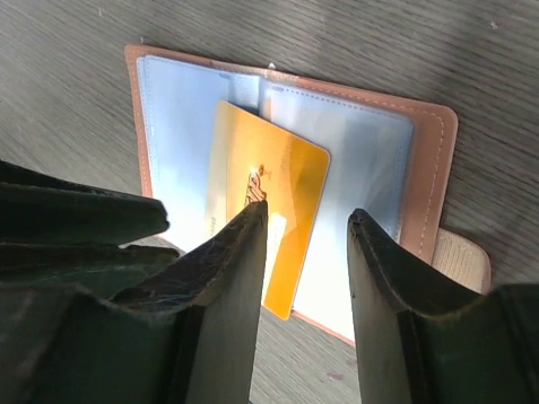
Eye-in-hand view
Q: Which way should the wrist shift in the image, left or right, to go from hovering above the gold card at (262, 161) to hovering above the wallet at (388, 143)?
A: right
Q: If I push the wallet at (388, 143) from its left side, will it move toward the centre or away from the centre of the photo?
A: away from the centre
